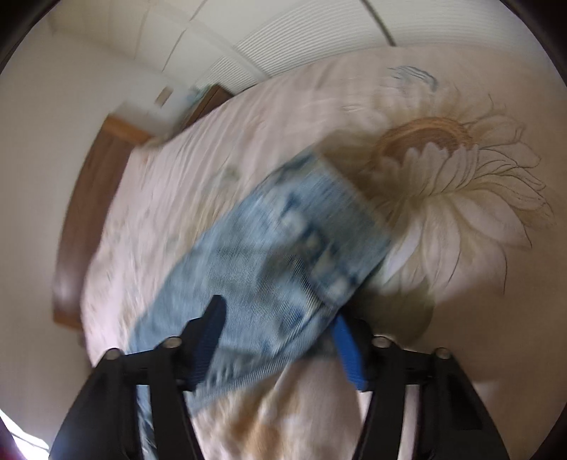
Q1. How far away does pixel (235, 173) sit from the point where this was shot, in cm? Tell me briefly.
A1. The distance from the camera to pixel (235, 173) is 22.4 centimeters.

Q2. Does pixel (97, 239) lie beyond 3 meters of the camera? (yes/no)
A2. No

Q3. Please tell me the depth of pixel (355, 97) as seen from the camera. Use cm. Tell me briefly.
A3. Relative to the camera, pixel (355, 97) sits at a depth of 14.1 centimeters.

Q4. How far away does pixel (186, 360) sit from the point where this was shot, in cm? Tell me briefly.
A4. In camera coordinates, pixel (186, 360) has a depth of 6.3 centimeters.

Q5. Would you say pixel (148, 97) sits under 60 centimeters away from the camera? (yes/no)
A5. No

